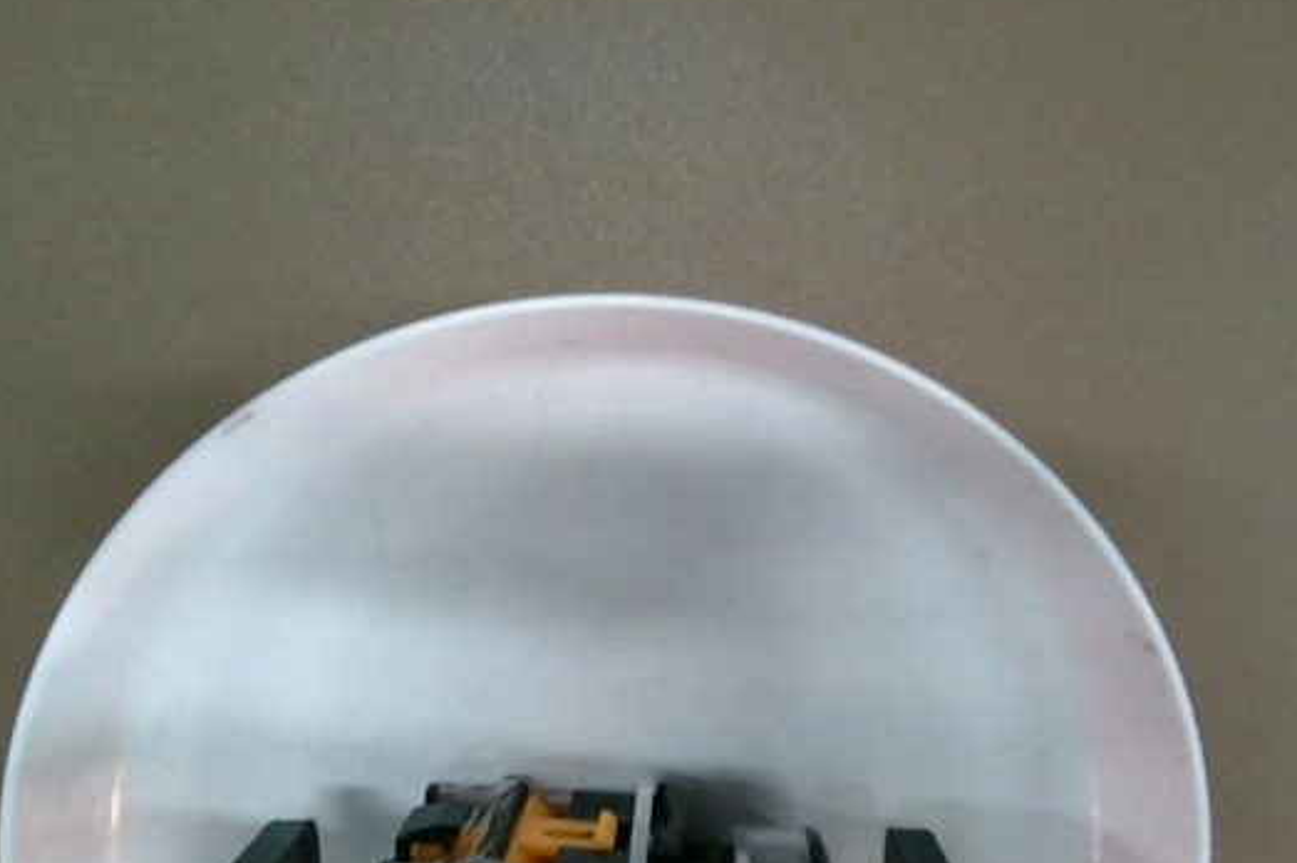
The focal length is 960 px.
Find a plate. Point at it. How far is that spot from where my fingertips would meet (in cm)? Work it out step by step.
Where the fingertips would meet: at (610, 851), depth: about 16.4 cm
Plate: at (593, 541), depth: about 15.7 cm
Ahead = object depth - fingertip depth = 15.7 - 16.4 = -0.7 cm
Right of the fingertips: about -0.2 cm
Down from the fingertips: about -5.3 cm
Straight-line distance = sqrt(ahead^2 + right^2 + down^2) = sqrt((-0.7)^2 + (-0.2)^2 + (-5.3)^2) = 5.3 cm
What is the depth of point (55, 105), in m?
0.15
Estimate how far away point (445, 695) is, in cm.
16.0
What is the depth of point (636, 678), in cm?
16.1
